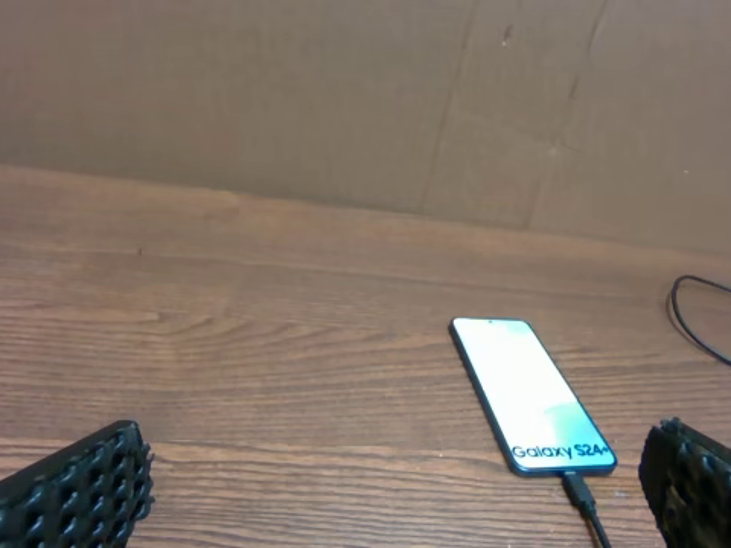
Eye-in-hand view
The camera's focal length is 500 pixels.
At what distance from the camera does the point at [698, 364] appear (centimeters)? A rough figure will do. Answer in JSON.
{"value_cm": 44}
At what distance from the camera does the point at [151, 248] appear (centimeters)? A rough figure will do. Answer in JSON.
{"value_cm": 46}
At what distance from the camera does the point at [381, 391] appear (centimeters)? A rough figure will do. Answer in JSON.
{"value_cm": 35}
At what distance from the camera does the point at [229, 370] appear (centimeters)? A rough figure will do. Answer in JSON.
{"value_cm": 34}
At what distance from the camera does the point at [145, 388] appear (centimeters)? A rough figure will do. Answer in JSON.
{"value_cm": 32}
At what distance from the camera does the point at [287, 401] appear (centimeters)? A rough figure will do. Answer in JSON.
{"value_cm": 33}
